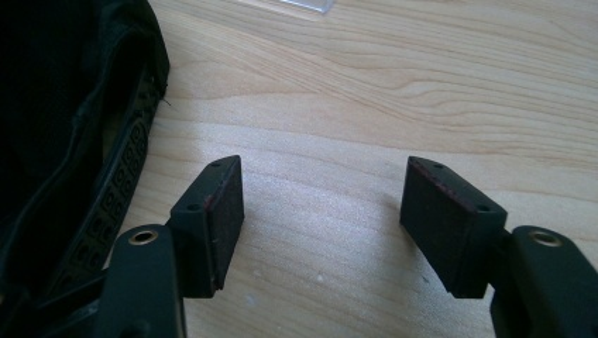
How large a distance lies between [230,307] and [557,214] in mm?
121

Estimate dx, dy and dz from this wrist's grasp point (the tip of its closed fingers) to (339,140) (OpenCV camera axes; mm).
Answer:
(8, -18, 15)

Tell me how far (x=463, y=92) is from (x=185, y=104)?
127 mm

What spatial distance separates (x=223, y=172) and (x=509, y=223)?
0.10 metres

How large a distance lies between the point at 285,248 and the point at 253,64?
91mm

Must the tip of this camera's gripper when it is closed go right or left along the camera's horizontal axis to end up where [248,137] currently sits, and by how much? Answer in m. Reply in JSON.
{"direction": "left", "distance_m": 0.030}

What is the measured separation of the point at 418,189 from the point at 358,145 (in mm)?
43

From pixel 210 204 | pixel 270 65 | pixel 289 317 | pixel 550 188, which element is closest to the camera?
pixel 210 204

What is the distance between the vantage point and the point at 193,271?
6.9 cm

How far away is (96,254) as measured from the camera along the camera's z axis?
88mm

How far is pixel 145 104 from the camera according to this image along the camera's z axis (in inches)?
4.76

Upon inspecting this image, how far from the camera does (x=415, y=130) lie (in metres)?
0.13

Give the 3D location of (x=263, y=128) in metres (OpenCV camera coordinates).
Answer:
(-0.015, -0.017, 0.131)

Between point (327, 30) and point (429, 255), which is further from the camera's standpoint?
point (327, 30)

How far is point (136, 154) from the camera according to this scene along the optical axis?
0.11 meters

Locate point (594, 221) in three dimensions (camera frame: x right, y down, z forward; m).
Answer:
(0.108, 0.019, 0.111)

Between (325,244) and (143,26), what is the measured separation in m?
0.10

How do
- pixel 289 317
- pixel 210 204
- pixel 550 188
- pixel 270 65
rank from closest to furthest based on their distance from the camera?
pixel 210 204 < pixel 289 317 < pixel 550 188 < pixel 270 65

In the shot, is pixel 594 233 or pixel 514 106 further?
pixel 514 106

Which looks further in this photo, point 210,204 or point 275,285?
point 275,285

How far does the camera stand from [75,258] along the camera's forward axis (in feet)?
0.27

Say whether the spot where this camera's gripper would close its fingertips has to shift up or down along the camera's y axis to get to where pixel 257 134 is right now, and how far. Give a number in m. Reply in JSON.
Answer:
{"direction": "up", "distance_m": 0.021}

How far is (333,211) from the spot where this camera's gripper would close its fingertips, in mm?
10

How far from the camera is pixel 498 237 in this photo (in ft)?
0.22

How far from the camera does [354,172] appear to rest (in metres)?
0.12

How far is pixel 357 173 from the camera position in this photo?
12.0 cm

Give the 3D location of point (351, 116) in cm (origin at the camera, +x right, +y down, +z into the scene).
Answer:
(2.3, -2.3, 13.4)
